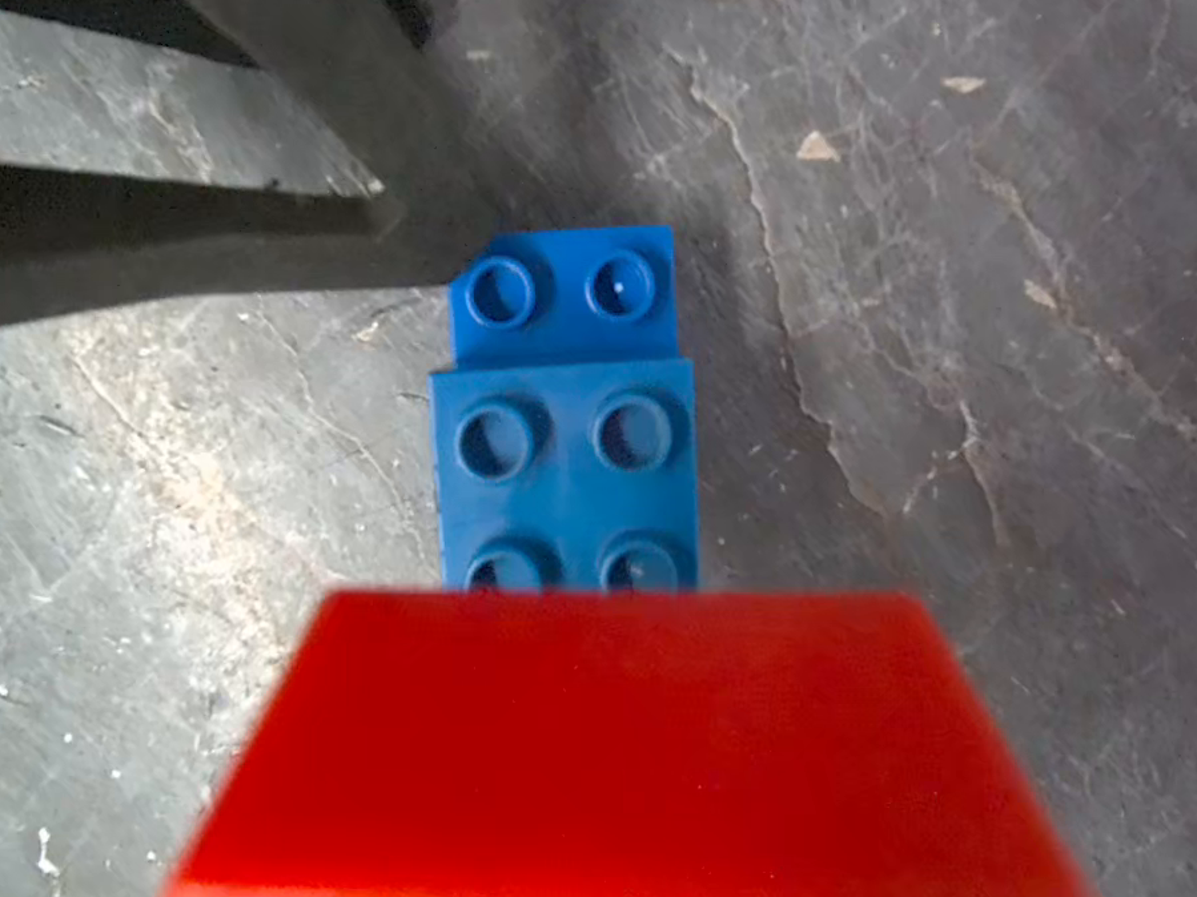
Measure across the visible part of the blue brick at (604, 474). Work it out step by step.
True size ≈ 3.2 cm
Edges: (438, 480), (695, 471)
Size in the image = sqrt((695 - 438)^2 + (480 - 471)^2) = 257 px
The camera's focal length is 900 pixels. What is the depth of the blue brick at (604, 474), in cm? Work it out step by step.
Distance = focal length * true size / size in the image = 900 * 3.2 / 257 = 11.2 cm
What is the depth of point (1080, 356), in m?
0.145
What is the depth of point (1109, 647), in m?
0.151
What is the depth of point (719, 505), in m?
0.148
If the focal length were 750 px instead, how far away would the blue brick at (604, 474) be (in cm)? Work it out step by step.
Distance = focal length * true size / size in the image = 750 * 3.2 / 257 = 9.3 cm
